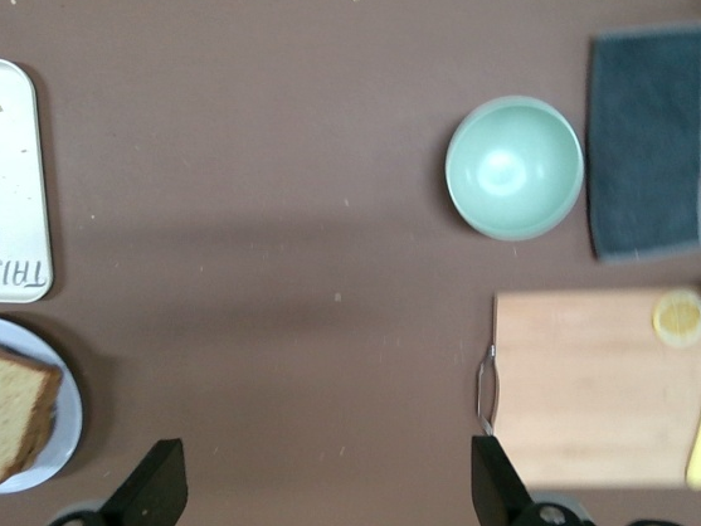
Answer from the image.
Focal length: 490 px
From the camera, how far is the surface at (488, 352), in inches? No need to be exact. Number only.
22
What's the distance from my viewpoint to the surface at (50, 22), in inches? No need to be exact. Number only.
21
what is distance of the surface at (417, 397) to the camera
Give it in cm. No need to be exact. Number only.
58
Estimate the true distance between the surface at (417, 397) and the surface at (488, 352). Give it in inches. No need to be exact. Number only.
4
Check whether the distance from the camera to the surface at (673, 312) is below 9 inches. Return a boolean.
false
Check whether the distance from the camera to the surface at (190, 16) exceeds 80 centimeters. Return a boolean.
false
